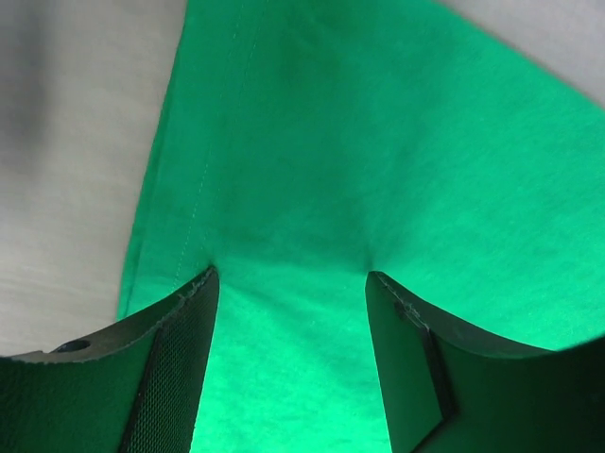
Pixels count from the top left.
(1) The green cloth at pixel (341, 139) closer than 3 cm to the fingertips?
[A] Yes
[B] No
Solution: [B]
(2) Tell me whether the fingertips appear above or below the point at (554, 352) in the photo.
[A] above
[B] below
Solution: [A]
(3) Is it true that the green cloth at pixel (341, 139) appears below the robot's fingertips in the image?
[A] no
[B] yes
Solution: [A]
